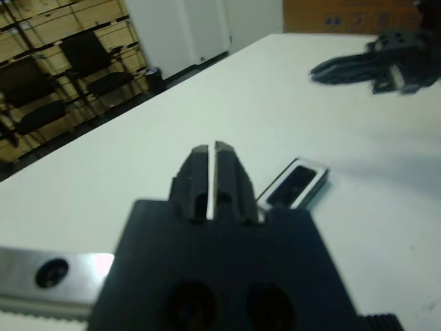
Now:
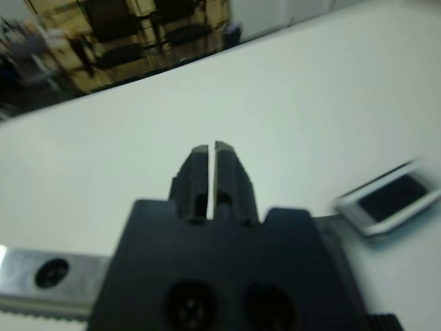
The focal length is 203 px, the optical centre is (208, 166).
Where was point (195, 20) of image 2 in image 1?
[114, 70]
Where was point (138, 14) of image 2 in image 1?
[52, 73]
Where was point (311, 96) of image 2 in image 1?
[224, 123]
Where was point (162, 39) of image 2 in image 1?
[85, 91]
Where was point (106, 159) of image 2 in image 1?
[51, 230]
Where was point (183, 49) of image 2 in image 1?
[109, 96]
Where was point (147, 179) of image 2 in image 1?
[99, 236]
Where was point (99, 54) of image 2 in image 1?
[18, 120]
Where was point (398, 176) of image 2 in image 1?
[291, 171]
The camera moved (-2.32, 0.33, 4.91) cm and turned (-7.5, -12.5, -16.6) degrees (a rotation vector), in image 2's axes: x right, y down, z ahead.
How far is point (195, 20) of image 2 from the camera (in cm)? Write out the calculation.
In image 1: (114, 70)
Lens distortion: small
With the camera's turn undone = (114, 70) rotated by (7.5, 12.5, 16.6) degrees = (193, 25)
Parallax in y = 25 - 20 = 5 px, too small to triangulate
Estimated depth ≈ 209.6 cm
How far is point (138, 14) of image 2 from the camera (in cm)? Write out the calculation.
In image 1: (52, 73)
Lens distortion: small
With the camera's turn undone = (52, 73) rotated by (7.5, 12.5, 16.6) degrees = (137, 18)
Parallax in y = 18 - 14 = 4 px, too small to triangulate
Estimated depth ≈ 192.7 cm
